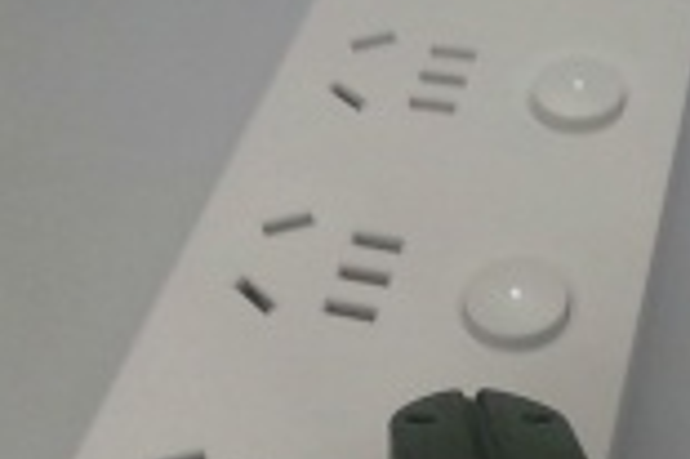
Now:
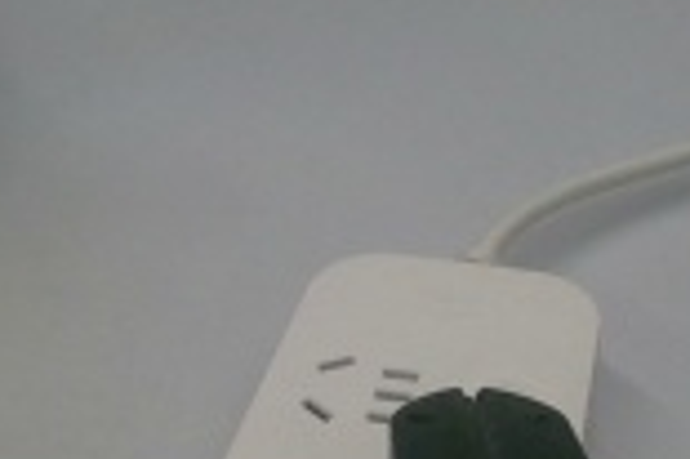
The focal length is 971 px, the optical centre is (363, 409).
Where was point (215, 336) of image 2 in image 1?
[237, 32]
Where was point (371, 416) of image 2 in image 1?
[414, 103]
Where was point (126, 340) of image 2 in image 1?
[133, 39]
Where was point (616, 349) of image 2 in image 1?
out of view
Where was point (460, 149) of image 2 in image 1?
out of view
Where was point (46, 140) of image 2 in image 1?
out of view
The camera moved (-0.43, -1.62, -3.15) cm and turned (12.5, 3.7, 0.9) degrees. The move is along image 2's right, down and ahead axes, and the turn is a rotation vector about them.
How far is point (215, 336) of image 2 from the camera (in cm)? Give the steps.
Match in image 1: (237, 32)
Lens distortion: small
Corrected for the turn = (237, 32) rotated by (-12.5, -3.7, -0.9) degrees = (177, 260)
Disparity in y = 260 - 336 = -76 px
Pixels from centre = 260 - 409 = -149 px
Depth = (focal length * move down - pixels from centre * move ahead) / disparity = (971 * (-1.62) - (-149) * (-3.15)) / (-76) = (-1573.02 - 469.35) / (-76) = -2042.37 / (-76) = 26.9 cm
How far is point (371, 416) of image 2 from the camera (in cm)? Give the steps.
Match in image 1: (414, 103)
Lens distortion: small
Corrected for the turn = (414, 103) rotated by (-12.5, -3.7, -0.9) degrees = (347, 324)
Disparity in y = 324 - 416 = -92 px
Pixels from centre = 324 - 409 = -85 px
Depth = (focal length * move down - pixels from centre * move ahead) / disparity = (971 * (-1.62) - (-85) * (-3.15)) / (-92) = (-1573.02 - 267.75) / (-92) = -1840.77 / (-92) = 20.0 cm
